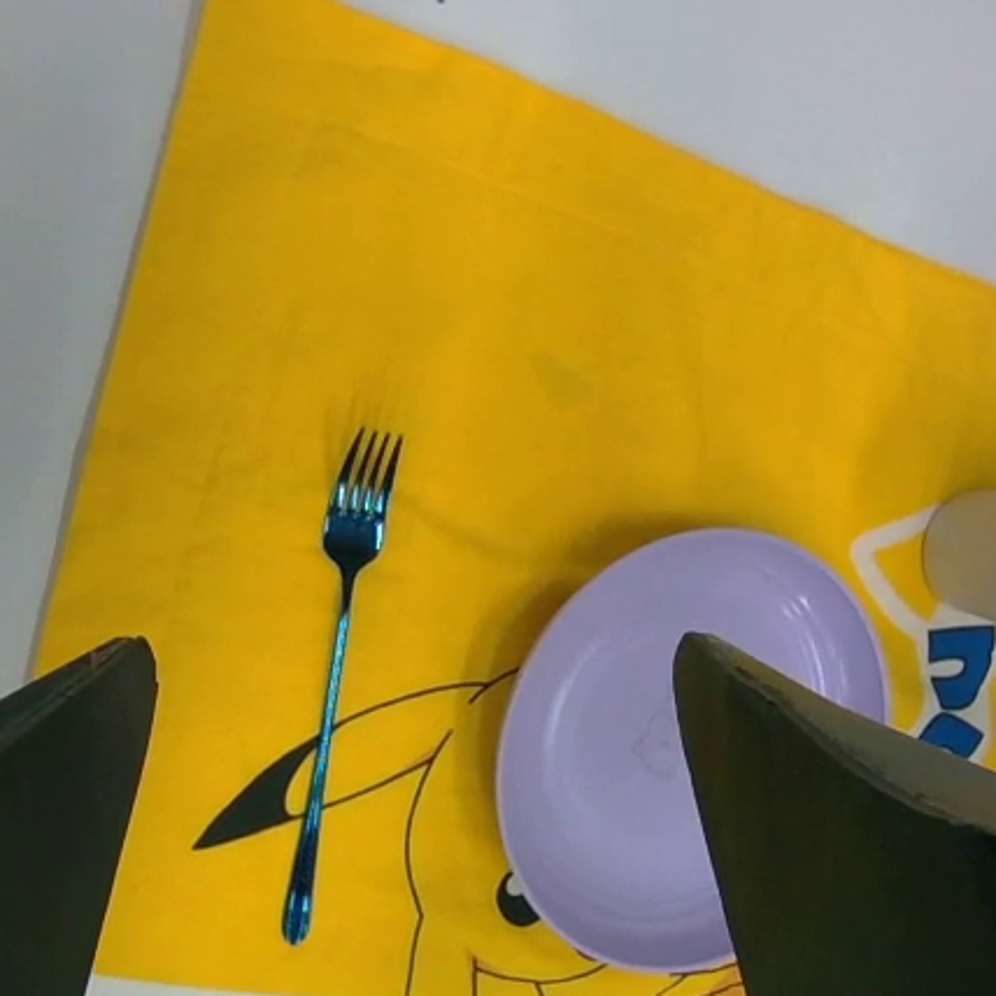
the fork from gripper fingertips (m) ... 0.21
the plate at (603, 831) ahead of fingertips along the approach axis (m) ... 0.08
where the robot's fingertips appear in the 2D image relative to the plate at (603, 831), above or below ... above
